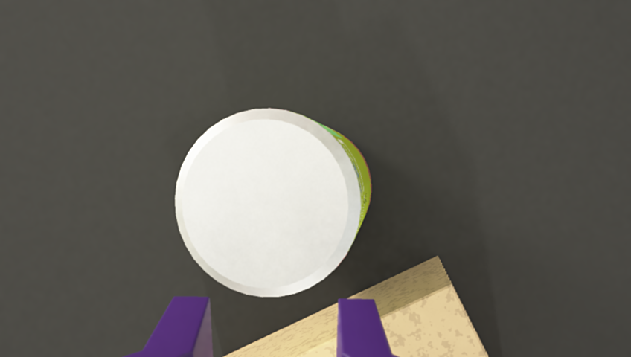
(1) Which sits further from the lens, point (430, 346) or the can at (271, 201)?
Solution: point (430, 346)
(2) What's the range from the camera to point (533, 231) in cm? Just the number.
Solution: 31
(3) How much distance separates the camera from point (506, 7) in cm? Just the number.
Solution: 31
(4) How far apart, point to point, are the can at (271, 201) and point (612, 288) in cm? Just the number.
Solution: 20
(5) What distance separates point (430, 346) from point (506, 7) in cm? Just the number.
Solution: 18
